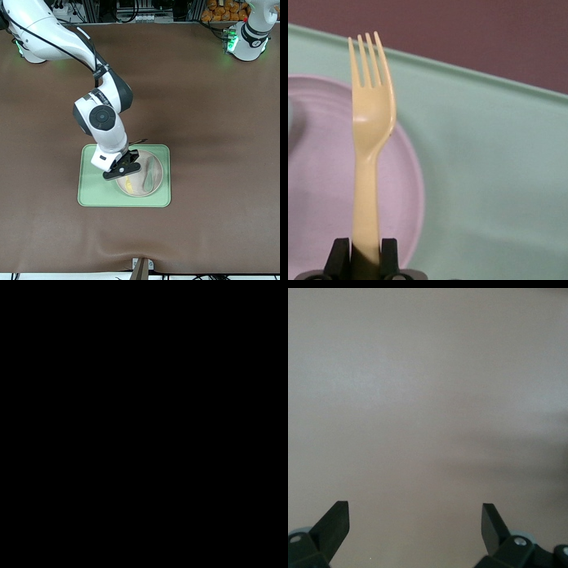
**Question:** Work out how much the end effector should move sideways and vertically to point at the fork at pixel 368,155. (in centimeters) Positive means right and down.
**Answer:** +0.2, -5.3

